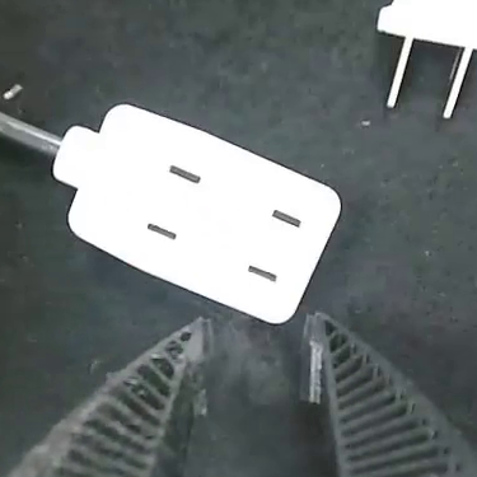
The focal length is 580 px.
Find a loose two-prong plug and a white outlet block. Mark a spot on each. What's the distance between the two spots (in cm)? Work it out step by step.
Loose two-prong plug: pixel (443, 12), depth ≈ 11.4 cm
White outlet block: pixel (200, 228), depth ≈ 12.0 cm
Offset across the image ≈ 6.4 cm
Depth offset = 12.0 - 11.4 = 0.6 cm
Straight-line distance = √(offset across the image² + depth offset²) = √(6.4² + 0.6²) = 6.4 cm
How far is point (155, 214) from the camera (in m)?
0.121
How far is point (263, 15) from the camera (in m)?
0.126
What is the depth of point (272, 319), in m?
0.125
